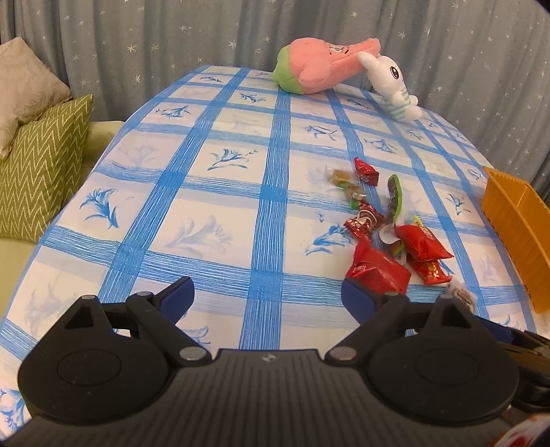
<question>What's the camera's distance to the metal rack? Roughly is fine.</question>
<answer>I can't spot any metal rack.</answer>
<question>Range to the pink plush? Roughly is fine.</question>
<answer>43 cm from the camera.</answer>
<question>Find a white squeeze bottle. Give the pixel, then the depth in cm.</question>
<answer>There isn't a white squeeze bottle in this view.</answer>
